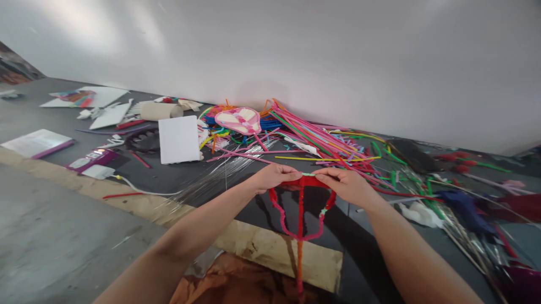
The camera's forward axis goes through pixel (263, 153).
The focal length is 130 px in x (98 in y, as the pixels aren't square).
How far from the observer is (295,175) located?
0.290m

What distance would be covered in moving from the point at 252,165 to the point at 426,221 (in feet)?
1.390

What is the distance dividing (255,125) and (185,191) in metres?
0.327

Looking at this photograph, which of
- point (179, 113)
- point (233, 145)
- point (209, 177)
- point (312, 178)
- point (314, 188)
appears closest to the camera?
point (312, 178)

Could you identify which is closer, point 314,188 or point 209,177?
point 314,188

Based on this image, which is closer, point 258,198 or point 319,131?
point 258,198

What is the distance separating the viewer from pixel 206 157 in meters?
0.420

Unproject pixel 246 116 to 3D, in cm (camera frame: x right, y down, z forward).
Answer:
(-6.2, -17.4, 47.7)

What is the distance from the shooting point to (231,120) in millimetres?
455

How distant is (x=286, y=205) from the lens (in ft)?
1.050

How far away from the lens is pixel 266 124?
480mm

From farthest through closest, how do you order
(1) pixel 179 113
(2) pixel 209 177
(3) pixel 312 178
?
(1) pixel 179 113
(2) pixel 209 177
(3) pixel 312 178

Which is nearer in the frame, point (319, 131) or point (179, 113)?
point (319, 131)

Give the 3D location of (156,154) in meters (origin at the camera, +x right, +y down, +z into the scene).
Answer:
(-0.335, 0.004, 0.414)

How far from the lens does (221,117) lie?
456mm

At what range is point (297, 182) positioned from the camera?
29.2 cm

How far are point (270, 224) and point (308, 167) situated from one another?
8.88 inches

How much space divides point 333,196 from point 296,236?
4.92 inches

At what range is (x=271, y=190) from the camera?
29.4 cm

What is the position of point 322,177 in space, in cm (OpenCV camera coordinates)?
(12.3, 6.8, 28.3)

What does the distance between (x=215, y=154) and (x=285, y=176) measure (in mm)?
252

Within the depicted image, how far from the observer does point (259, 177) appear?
0.277m

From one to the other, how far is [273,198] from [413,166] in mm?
447
